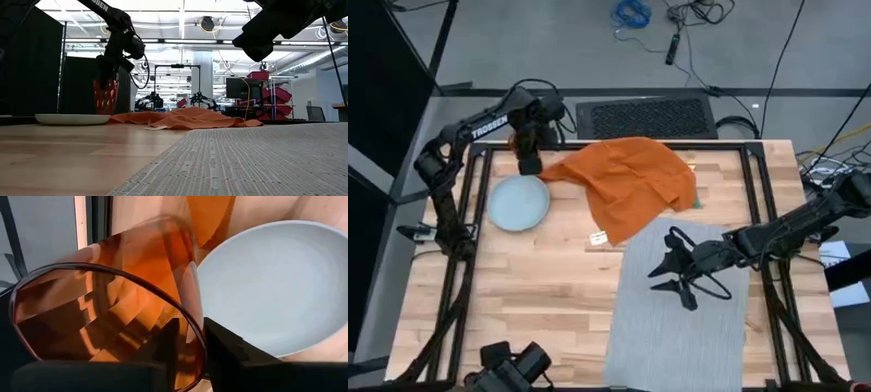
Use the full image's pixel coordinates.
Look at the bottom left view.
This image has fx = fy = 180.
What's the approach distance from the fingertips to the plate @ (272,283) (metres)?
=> 0.11 m ahead.
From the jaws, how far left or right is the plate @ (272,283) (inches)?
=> 4 in to the right, roughly.
